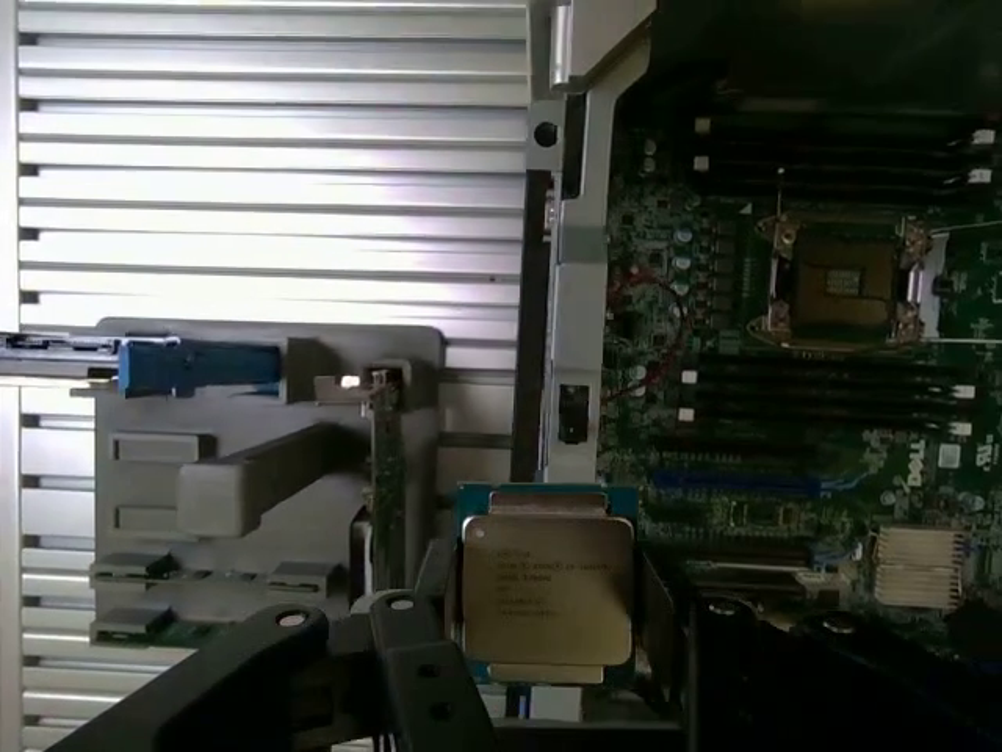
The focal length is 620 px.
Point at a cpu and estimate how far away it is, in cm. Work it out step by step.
Location: (547, 588)
Edges: (545, 484), (545, 683)
Size in the image = 683 − 484 = 199 px
True size ≈ 4.5 cm
Depth = focal length × true size ÷ size in the image = 620 × 4.5 ÷ 199 = 14.0 cm
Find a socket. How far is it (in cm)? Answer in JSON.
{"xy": [839, 282], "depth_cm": 34.5}
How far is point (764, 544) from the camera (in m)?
0.358
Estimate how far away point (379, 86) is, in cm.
36.9
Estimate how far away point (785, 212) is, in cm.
34.6
